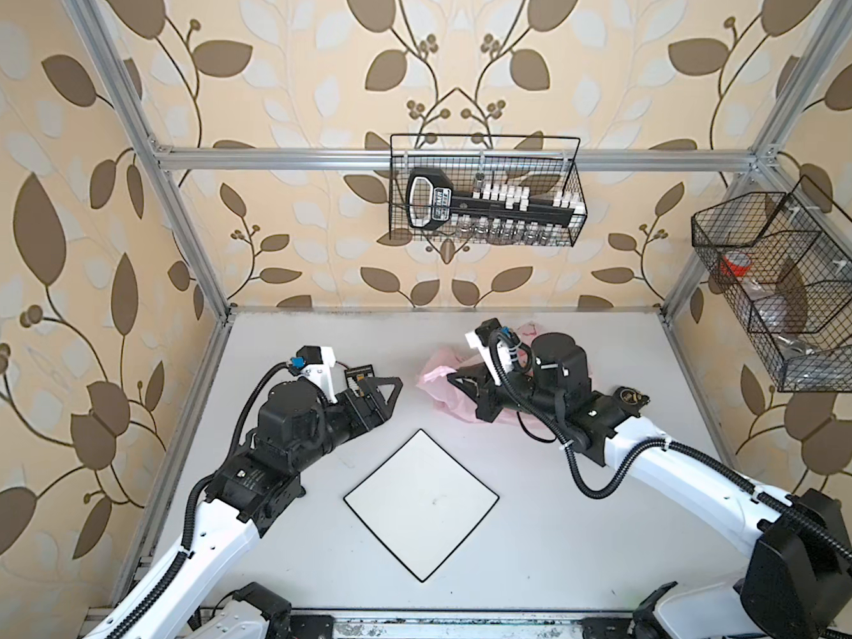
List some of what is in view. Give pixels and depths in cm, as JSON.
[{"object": "black wire back basket", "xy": [452, 191], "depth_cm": 84.0}, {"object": "black wire side basket", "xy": [824, 309], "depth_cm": 74.3}]
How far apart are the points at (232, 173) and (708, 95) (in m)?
0.93
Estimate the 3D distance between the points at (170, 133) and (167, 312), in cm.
35.5
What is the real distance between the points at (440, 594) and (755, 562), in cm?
51.3
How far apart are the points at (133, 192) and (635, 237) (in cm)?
107.0
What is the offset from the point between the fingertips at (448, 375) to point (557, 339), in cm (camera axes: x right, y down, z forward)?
13.7, -5.4, -14.5
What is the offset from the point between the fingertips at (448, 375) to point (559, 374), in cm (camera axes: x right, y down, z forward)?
13.2, -0.8, -16.9
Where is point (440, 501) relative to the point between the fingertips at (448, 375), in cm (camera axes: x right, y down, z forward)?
-0.6, 24.5, 12.5
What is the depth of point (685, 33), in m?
0.78
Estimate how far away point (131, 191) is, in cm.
90.0
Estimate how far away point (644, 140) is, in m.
0.92
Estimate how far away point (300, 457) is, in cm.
58.0
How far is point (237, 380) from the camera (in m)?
1.10
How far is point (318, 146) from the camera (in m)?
0.93
